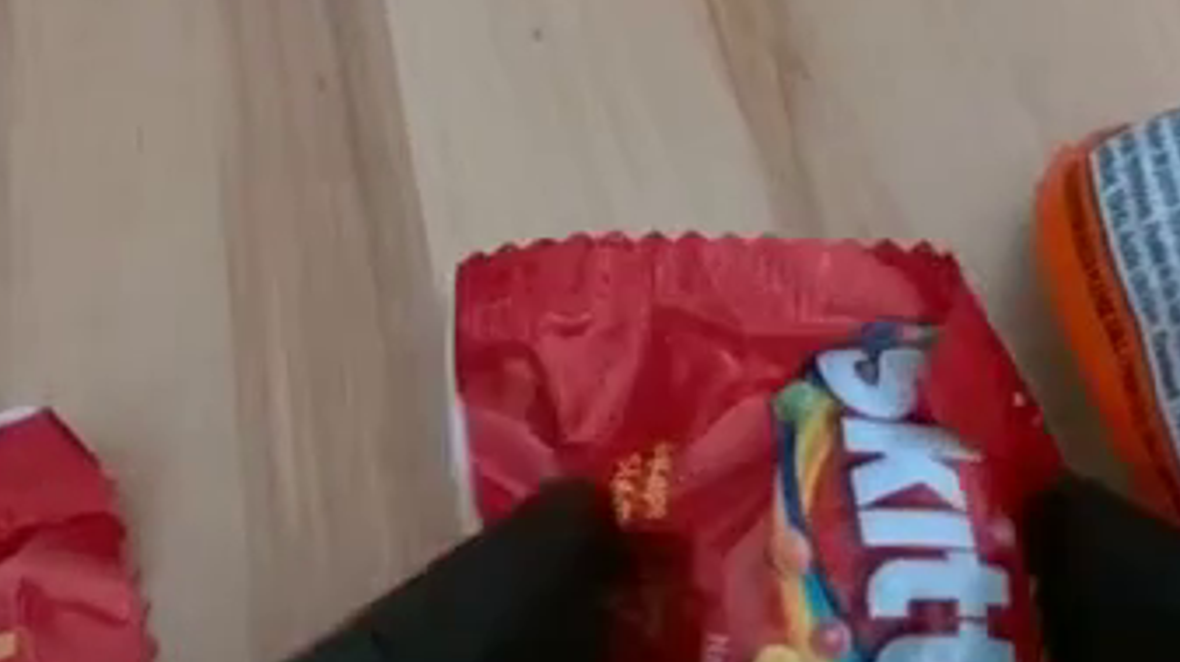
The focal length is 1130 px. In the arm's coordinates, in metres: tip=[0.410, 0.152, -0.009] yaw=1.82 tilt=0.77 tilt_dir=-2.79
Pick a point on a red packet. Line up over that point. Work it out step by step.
Red packet: pixel (744, 383)
Where the gripper would land: (827, 506)
Offset right in the picture ~ -0.007 m
Offset up in the picture ~ 0.007 m
Picture right, in the arm's axes = (cos(yaw), sin(yaw)) = (cos(1.82), sin(1.82)) = (-0.247, 0.969)
Picture up, in the arm's axes = (-sin(yaw), cos(yaw)) = (-0.969, -0.247)
Move = offset right * picture right + offset up * picture up = -0.007 * (-0.247, 0.969) + 0.007 * (-0.969, -0.247) = (-0.005, -0.009) m
Goal = tip + move = (0.410, 0.152) + (-0.005, -0.009) = (0.405, 0.143) m
Length of the move = sqrt((-0.005)**2 + (-0.009)**2) = 0.010 m
Lined up before moving (within 0.02 m)? 0.010 < 0.02, so yes
